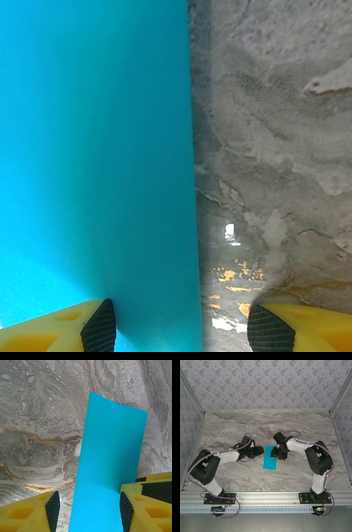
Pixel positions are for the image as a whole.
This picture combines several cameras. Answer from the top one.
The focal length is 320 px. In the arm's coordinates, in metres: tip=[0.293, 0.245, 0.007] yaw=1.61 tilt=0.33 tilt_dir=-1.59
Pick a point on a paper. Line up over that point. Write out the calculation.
Paper: at (69, 158)
Going straight down, the gripper lands at: (189, 306)
Gap right in the picture ≈ -0.033 m
Gap up in the picture ≈ 0.044 m
Picture right, in the arm's axes = (cos(yaw), sin(yaw)) = (cos(1.61), sin(1.61)) = (-0.039, 0.999)
Picture up, in the arm's axes = (-sin(yaw), cos(yaw)) = (-0.999, -0.039)
Move = gap right · picture right + gap up · picture up = -0.033 · (-0.039, 0.999) + 0.044 · (-0.999, -0.039) = (-0.043, -0.035) m
New position = tip + move = (0.293, 0.245) + (-0.043, -0.035) = (0.250, 0.210) m
Distance to move = √((-0.043)² + (-0.035)²) = 0.055 m
Lined up to begin with (within 0.02 m)? 0.055 ≥ 0.02, so no
